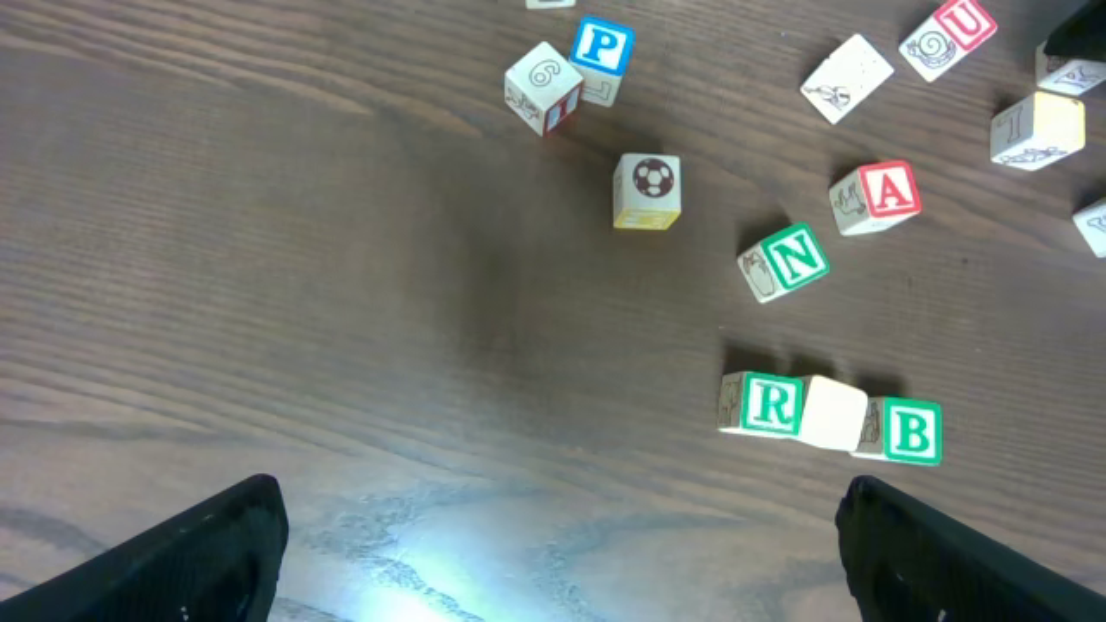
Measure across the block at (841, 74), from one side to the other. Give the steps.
True size ≈ 2.9 cm
Edge pixels: (828, 59), (863, 98)
Apparent size = √((863 − 828)² + (98 − 59)²) = 52 px
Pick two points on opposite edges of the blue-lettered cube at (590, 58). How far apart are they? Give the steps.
True size ≈ 3.0 cm
Edge pixels: (571, 52), (625, 70)
Apparent size = √((625 − 571)² + (70 − 52)²) = 57 px
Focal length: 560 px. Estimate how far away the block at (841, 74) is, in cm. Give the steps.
Depth = focal length × true size ÷ apparent size = 560 × 2.9 ÷ 52 = 31.2 cm
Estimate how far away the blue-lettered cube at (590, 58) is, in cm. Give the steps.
Depth = focal length × true size ÷ apparent size = 560 × 3.0 ÷ 57 = 29.5 cm
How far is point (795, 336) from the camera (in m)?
0.31
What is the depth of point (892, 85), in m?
0.34
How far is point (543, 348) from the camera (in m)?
0.29
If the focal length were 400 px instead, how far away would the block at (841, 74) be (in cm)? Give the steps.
Depth = focal length × true size ÷ apparent size = 400 × 2.9 ÷ 52 = 22.3 cm
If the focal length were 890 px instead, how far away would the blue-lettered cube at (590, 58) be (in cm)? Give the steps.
Depth = focal length × true size ÷ apparent size = 890 × 3.0 ÷ 57 = 46.8 cm
